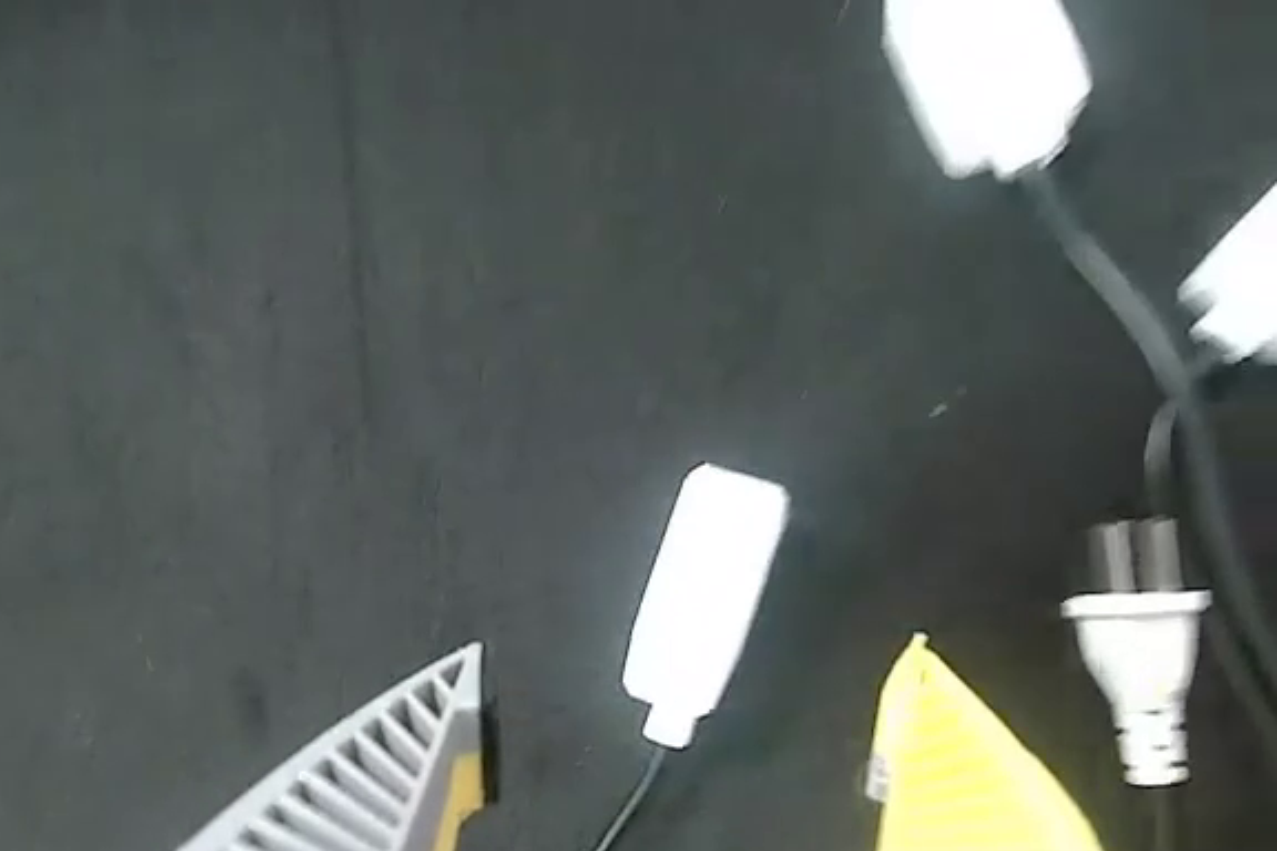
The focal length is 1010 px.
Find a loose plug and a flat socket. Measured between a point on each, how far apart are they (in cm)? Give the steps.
Loose plug: at (1140, 641), depth ≈ 20.3 cm
Flat socket: at (708, 586), depth ≈ 19.9 cm
Difference across the image ≈ 8.8 cm
Depth difference = 20.3 − 19.9 = 0.4 cm
Total distance = √(difference across the image² + depth difference²) = √(8.8² + 0.4²) = 8.8 cm
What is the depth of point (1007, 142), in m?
0.228
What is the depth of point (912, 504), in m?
0.225
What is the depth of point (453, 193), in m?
0.267
